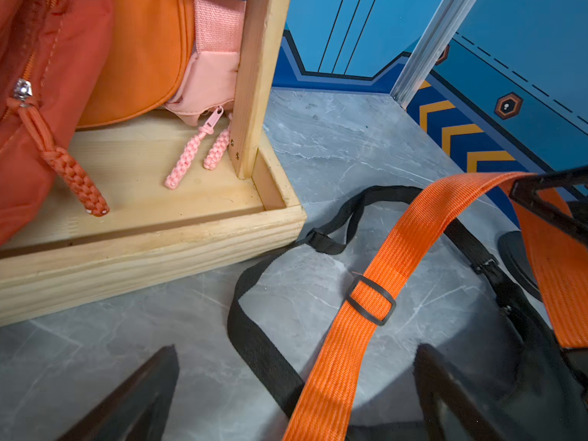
Operator: Please tell me the depth of the strap at (367, 299) as seen from the camera. In inches, please.
Robot: 9.9 in
Operator: Looking at this photo, would you say pixel (422, 101) is nearer to the camera than pixel (289, 238)? (Y/N)
Robot: N
Operator: How far does pixel (249, 182) lie from the point of view of this shot? In inches, please.
Robot: 12.1 in
Operator: Which has the larger distance to the camera, pixel (276, 269) or pixel (407, 42)?
Robot: pixel (407, 42)
Operator: Looking at this photo, what's the depth of pixel (505, 133)? In inches, please.
Robot: 19.9 in
Operator: Give the depth of pixel (214, 68) relative to the camera. In inches, please.
Robot: 9.1 in
